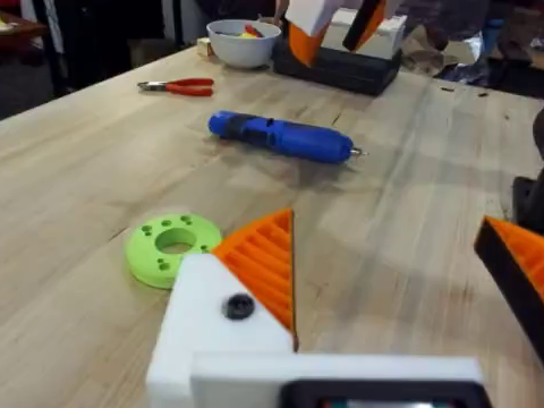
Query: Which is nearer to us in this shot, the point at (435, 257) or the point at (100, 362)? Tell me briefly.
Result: It looks like the point at (100, 362) is nearer.
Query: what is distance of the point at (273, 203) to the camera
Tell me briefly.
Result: The camera is 483 mm from the point at (273, 203).
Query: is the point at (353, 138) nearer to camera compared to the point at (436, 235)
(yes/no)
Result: No
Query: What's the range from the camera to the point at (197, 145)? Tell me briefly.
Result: Approximately 586 mm.
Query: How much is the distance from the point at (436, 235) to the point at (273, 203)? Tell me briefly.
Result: Around 188 mm, point to point.
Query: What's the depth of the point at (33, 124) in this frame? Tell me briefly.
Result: Roughly 613 mm from the viewpoint.
